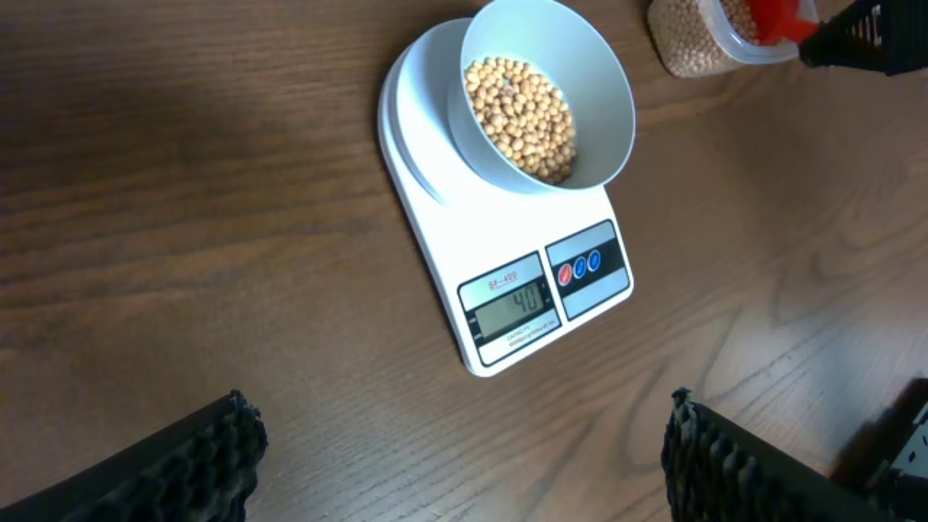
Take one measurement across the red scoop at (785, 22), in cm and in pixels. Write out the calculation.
Physical size ≈ 5.0 cm
Edges: (756, 22), (811, 22)
Size in the image = 811 − 756 = 55 px
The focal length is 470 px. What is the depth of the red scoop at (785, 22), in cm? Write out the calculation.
Depth = focal length × physical size ÷ size in the image = 470 × 5.0 ÷ 55 = 42.7 cm
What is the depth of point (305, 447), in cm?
25.8
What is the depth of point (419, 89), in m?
0.28
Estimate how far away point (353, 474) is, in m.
0.27
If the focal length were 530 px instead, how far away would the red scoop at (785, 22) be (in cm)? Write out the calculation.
Depth = focal length × physical size ÷ size in the image = 530 × 5.0 ÷ 55 = 48.2 cm
